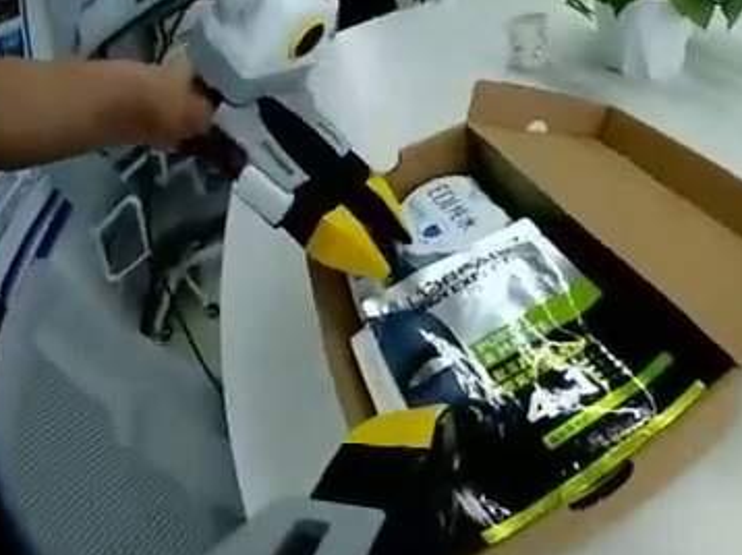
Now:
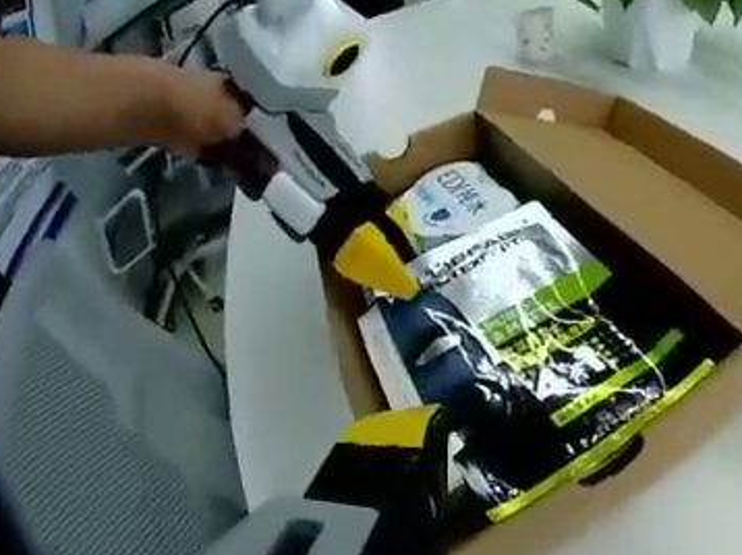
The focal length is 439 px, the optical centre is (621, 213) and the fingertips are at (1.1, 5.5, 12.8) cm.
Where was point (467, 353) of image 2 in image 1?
[460, 373]
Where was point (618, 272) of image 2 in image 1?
[609, 292]
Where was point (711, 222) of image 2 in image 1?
[704, 235]
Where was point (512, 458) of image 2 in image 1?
[505, 481]
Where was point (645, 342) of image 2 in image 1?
[636, 364]
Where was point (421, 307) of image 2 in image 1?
[414, 327]
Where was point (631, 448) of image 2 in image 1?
[621, 472]
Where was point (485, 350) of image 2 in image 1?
[476, 371]
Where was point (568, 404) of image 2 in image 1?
[560, 426]
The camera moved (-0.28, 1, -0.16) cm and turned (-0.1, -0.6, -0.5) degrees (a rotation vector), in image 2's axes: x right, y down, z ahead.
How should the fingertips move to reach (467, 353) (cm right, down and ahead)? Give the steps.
Same point in image 1: (460, 373)
Lens distortion: too large to triangulate
Depth by eye ≈ 19.1 cm
Right of the camera ≈ -7.3 cm
Down from the camera ≈ 6.6 cm
From the fingertips = (right, down, depth) - fingertips = (-7.3, 6.6, 19.1) - (1.1, 5.5, 12.8) = (-8.4, 1.1, 6.3) cm
Between the fingers? no
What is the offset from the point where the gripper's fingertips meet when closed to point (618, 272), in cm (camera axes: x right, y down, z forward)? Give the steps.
Same point in image 1: (609, 292)
Lens distortion: too large to triangulate
Depth by eye ≈ 23.1 cm
Right of the camera = (x - centre x) * depth / focal length = (618 - 621) * 23.1 / 439 = -0.2 cm
Down from the camera = (y - centre y) * depth / focal length = (272 - 213) * 23.1 / 439 = 3.1 cm
From the fingertips = (right, down, depth) - fingertips = (-0.2, 3.1, 23.1) - (1.1, 5.5, 12.8) = (-1.3, -2.4, 10.3) cm
Between the fingers? no
